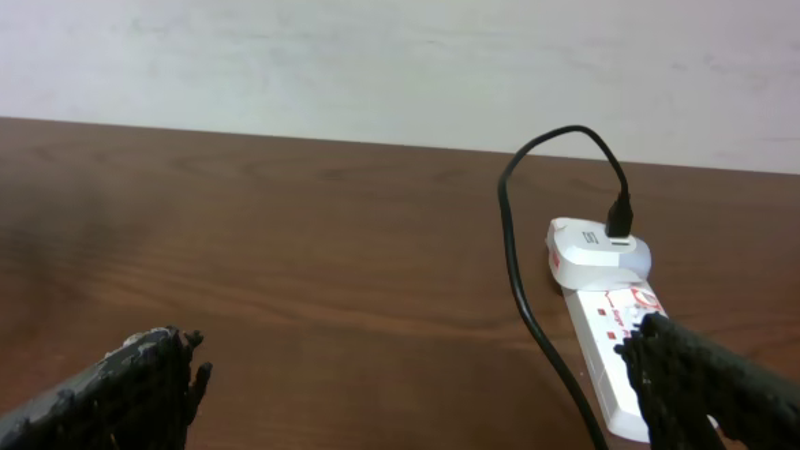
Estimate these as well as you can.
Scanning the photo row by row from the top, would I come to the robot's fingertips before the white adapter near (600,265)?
No.
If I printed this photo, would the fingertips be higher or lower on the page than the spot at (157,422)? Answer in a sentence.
The fingertips are higher in the photo.
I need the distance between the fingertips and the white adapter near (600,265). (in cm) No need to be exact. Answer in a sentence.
From the fingertips, the distance to the white adapter near (600,265) comes to 27 cm.
